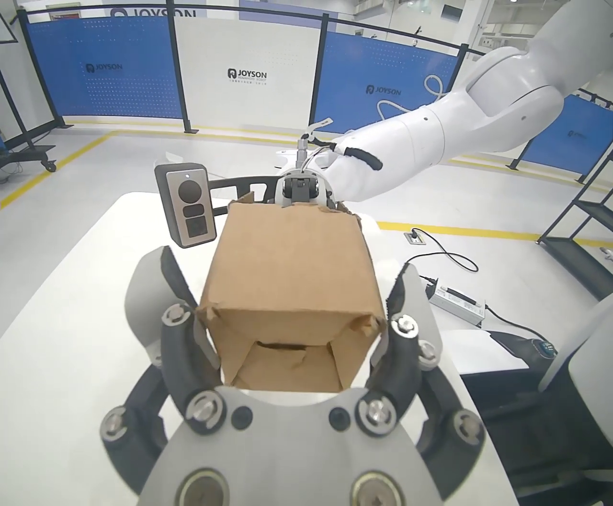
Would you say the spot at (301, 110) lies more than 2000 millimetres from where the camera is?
Yep.
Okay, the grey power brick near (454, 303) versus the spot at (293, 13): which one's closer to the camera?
Pretty sure it's the grey power brick near (454, 303).
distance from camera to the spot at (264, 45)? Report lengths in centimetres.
It's roughly 209.6 centimetres from the lens.
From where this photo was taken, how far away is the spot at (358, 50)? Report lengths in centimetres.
That's 213.8 centimetres.
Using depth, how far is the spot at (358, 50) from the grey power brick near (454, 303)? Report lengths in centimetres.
My estimate is 248.7 centimetres.
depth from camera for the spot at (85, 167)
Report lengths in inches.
The camera is 70.6 inches from the spot at (85, 167).
